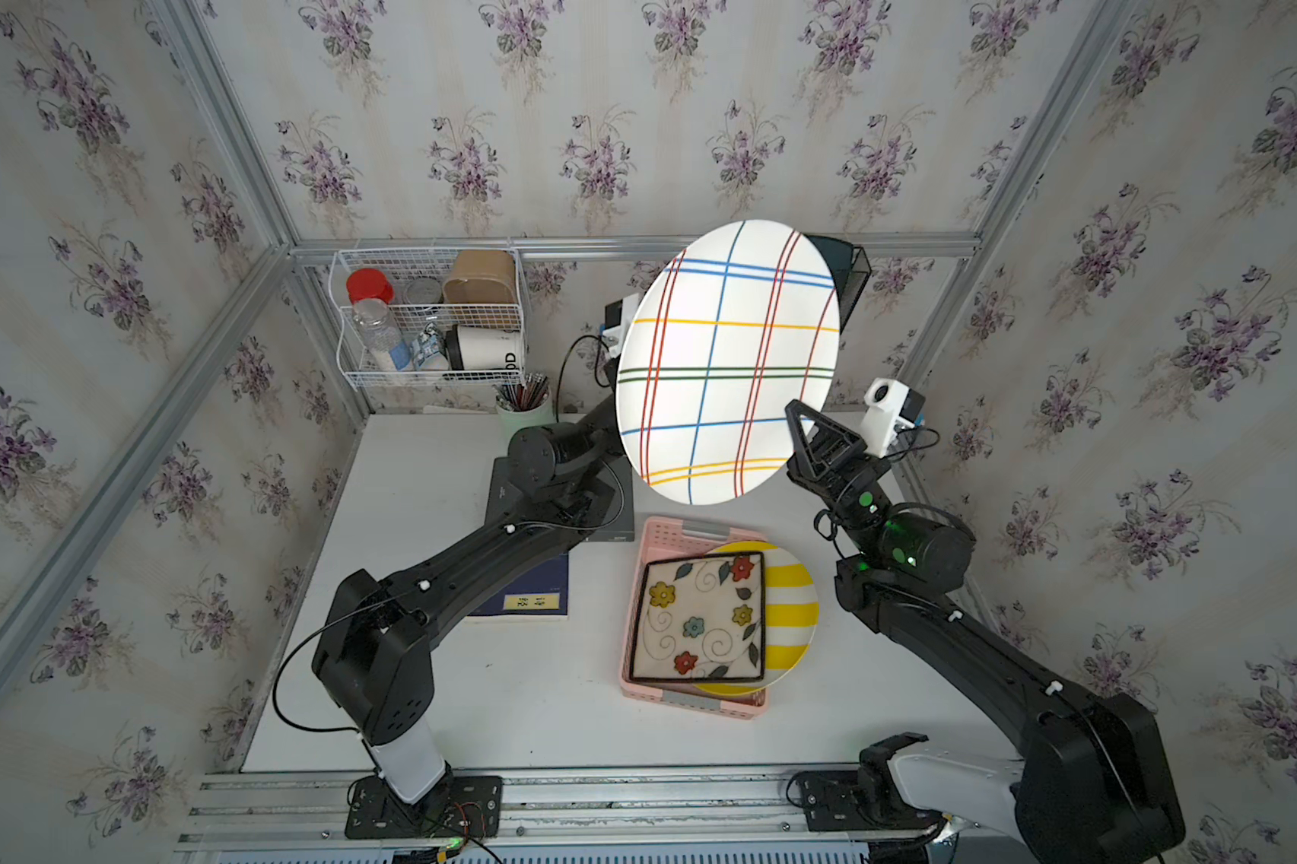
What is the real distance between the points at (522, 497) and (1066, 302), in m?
0.860
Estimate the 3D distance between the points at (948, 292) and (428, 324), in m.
0.953
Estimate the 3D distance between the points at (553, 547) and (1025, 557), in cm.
81.8
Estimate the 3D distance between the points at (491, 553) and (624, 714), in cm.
45.2
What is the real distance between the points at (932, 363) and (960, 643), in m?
0.809
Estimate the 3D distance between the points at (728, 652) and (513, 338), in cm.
61.4
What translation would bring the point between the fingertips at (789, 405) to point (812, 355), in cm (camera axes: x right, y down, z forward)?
1.7, -4.6, -1.9
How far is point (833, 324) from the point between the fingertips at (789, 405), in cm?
8.6
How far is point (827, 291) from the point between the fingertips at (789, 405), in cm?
11.2
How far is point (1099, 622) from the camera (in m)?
0.773
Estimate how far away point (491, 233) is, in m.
0.971
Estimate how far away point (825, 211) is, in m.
0.958
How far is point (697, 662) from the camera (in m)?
0.829
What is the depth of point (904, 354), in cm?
116.6
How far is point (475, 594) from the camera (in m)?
0.491
